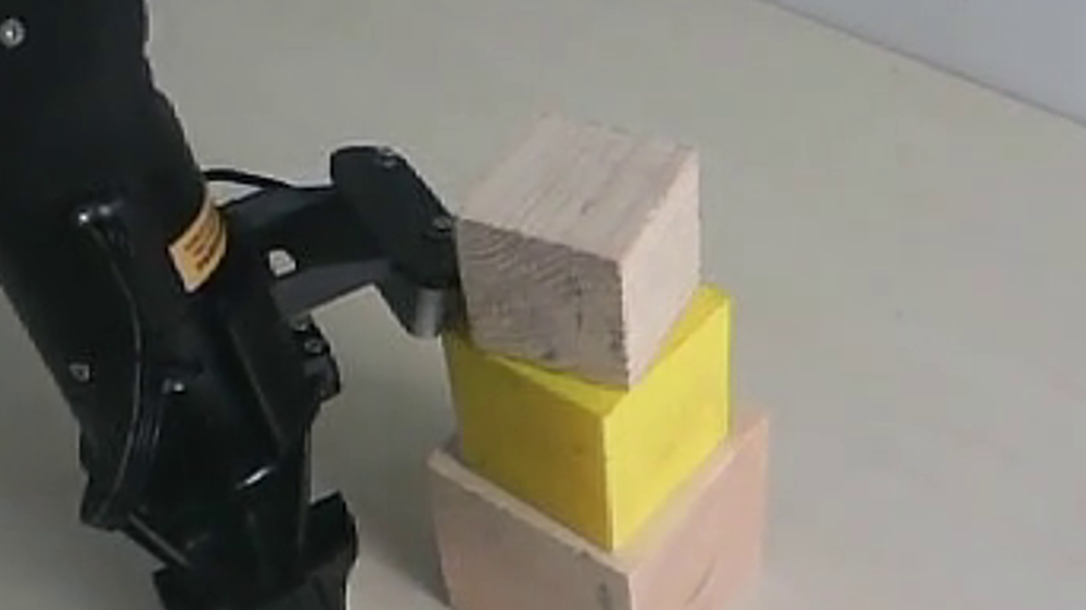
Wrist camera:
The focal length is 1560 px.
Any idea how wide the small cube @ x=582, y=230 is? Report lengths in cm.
Just about 7.0 cm.

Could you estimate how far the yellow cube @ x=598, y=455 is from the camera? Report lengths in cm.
Close to 43.4 cm.

